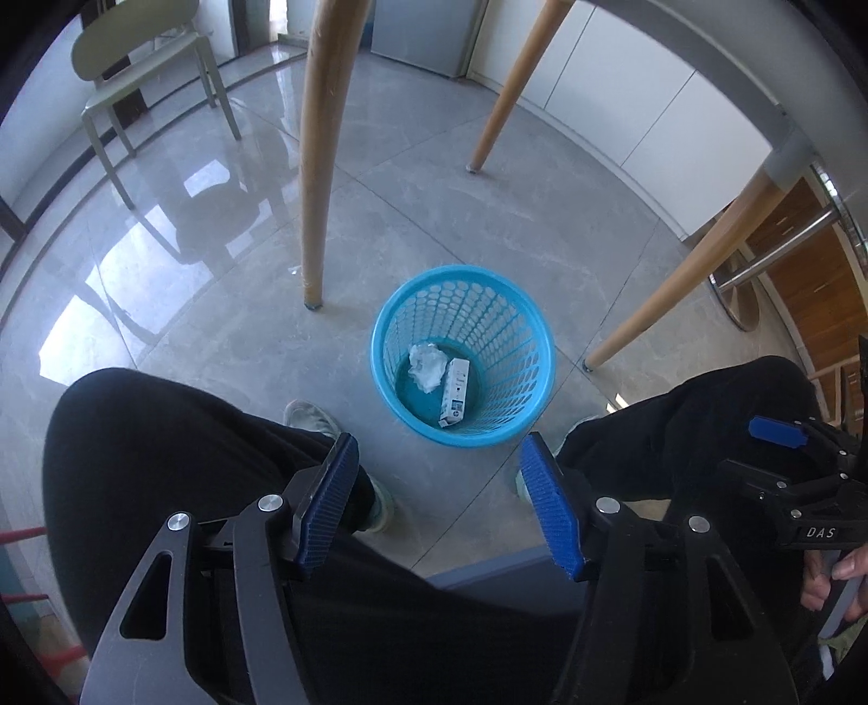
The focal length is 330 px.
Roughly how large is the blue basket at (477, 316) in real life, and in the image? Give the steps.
True span ≈ 26.5 cm
Edges: (415, 277), (510, 436)
Span in the image = √((510 - 415)² + (436 - 277)²) = 185 px
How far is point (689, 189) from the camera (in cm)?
84.4
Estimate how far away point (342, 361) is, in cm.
67.9
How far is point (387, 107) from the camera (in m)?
0.96
